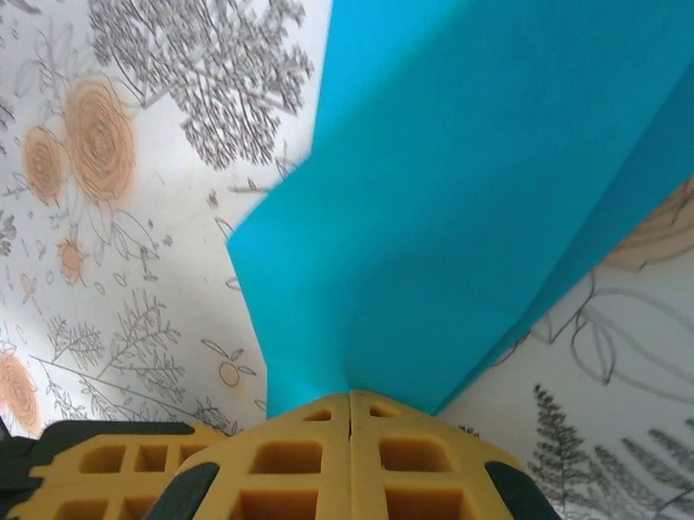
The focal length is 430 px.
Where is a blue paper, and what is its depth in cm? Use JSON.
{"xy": [457, 195], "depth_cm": 7.3}
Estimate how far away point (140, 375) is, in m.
0.158
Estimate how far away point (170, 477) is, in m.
0.109
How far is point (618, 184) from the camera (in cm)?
6.4
